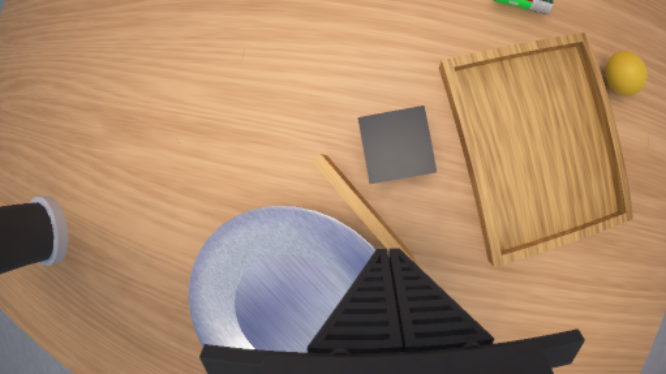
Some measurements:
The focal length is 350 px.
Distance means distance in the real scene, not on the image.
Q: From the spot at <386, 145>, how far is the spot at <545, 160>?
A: 134 mm
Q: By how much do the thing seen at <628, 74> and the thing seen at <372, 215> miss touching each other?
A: 225 mm
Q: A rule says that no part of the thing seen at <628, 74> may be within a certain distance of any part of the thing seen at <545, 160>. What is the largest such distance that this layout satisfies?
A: 10 mm
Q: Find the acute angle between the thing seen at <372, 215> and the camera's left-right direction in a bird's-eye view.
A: 49 degrees
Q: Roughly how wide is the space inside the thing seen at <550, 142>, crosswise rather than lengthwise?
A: 120 mm
